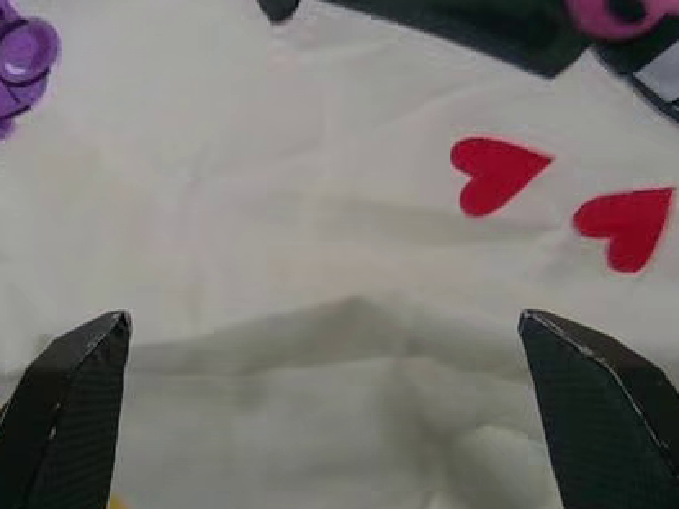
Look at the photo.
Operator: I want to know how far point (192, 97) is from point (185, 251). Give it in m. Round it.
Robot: Around 0.04 meters
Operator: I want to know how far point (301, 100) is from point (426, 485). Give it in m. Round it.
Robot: Around 0.13 meters
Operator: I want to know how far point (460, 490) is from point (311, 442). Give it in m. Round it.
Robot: Around 0.05 meters
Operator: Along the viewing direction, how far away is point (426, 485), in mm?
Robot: Around 223 millimeters
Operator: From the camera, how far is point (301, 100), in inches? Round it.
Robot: Around 7 inches
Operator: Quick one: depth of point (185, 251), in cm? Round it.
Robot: Around 19 centimeters
